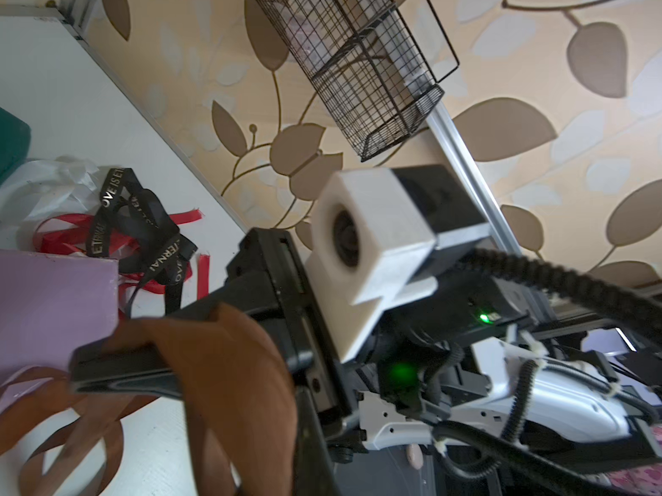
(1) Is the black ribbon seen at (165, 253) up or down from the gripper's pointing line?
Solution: down
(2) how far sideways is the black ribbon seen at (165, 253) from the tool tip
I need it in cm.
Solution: left: 18.0 cm
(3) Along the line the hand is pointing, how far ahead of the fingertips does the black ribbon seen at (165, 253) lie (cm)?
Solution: 29.7 cm
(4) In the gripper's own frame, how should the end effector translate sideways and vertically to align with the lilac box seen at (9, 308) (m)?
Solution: left: 0.240 m; down: 0.069 m
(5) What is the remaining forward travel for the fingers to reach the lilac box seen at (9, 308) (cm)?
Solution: 13.0 cm
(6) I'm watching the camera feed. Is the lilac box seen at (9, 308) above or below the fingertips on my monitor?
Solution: above
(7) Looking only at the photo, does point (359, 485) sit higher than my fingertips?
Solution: no
